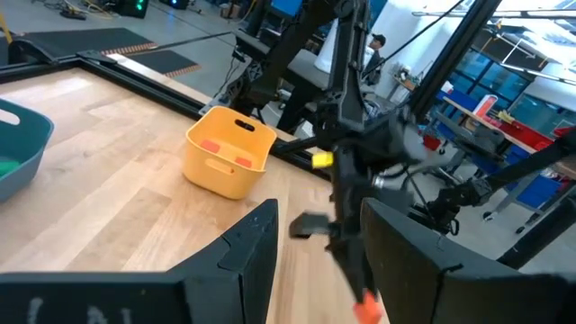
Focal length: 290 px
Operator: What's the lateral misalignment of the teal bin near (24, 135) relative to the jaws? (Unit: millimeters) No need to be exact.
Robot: 329 mm to the left
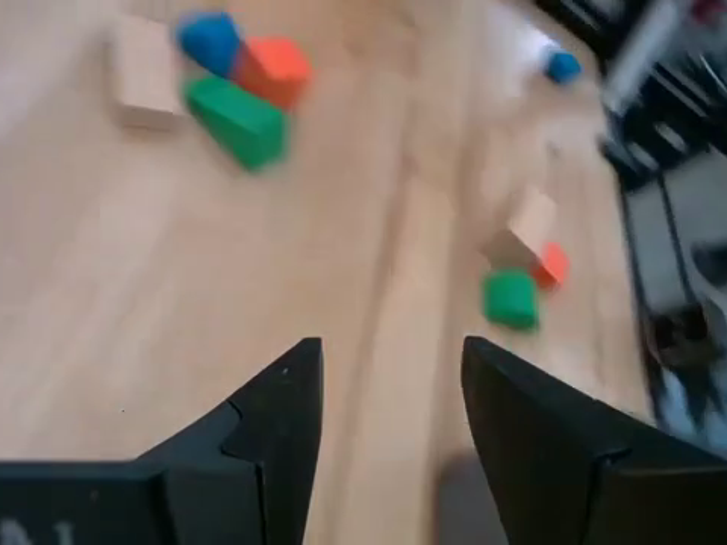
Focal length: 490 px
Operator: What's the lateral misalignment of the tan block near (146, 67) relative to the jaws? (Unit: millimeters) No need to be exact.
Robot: 108 mm to the left
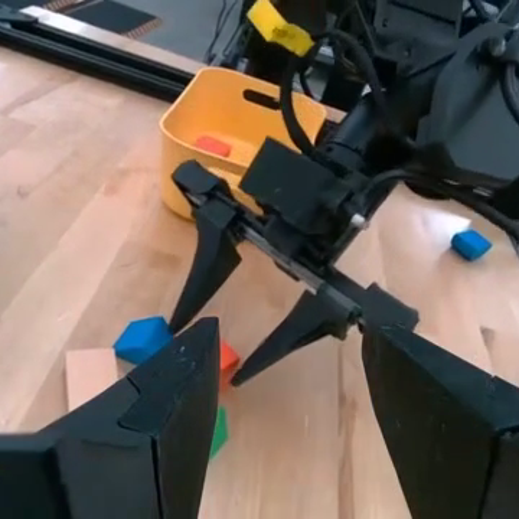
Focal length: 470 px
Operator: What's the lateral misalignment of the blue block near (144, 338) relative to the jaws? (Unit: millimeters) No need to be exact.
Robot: 74 mm to the left
